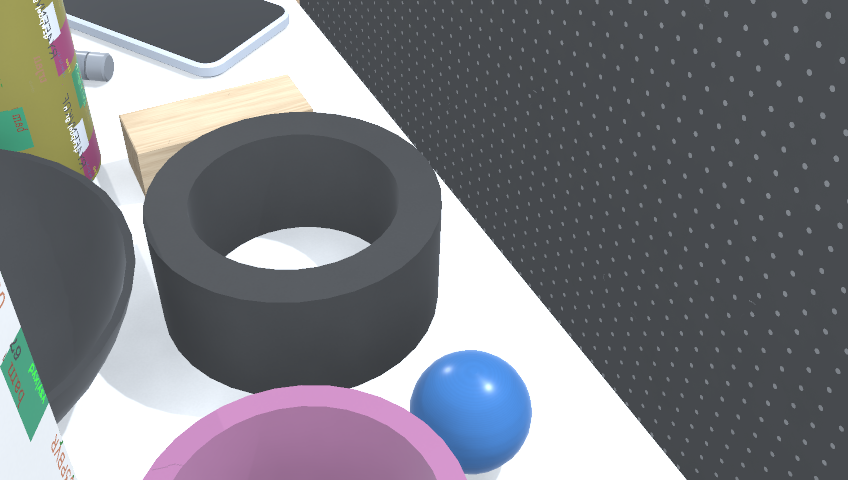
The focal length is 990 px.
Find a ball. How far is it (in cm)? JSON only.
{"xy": [474, 408], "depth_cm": 30.2}
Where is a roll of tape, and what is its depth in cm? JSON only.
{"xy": [306, 307], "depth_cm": 31.9}
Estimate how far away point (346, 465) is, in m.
0.30
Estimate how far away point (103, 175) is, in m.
0.44
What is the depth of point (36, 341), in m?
0.36
